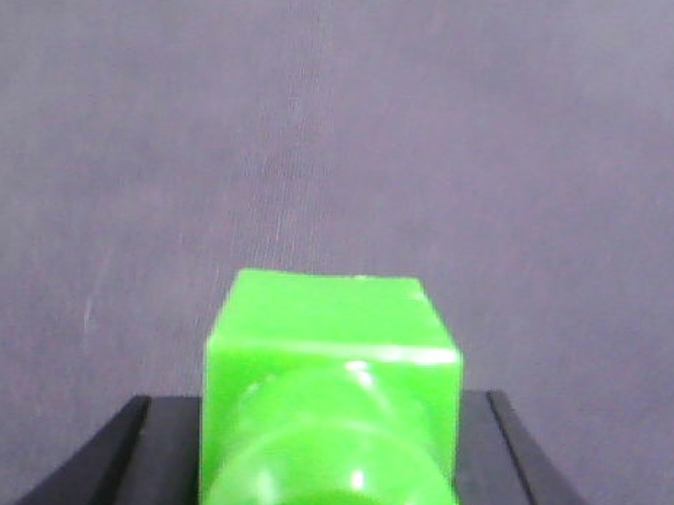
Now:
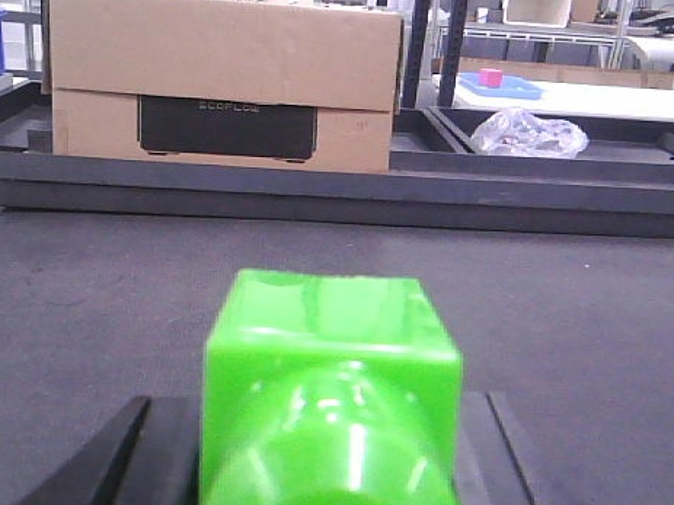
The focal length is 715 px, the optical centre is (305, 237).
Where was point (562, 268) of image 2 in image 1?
out of view
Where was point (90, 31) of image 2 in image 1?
out of view
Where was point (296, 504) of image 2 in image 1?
moved
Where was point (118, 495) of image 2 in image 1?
on the gripper
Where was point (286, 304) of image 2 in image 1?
moved
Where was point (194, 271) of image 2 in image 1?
out of view
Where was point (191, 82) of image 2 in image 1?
out of view
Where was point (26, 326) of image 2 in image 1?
[79, 2]
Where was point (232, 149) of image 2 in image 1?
out of view
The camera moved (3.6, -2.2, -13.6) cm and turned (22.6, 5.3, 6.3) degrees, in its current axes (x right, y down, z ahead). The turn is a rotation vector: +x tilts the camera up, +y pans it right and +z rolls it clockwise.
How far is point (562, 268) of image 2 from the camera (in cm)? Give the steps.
In image 1: out of view, so can't triangulate
Estimated depth ≈ 92.6 cm
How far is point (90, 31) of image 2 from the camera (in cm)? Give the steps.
In image 1: out of view, so can't triangulate
Estimated depth ≈ 91.9 cm
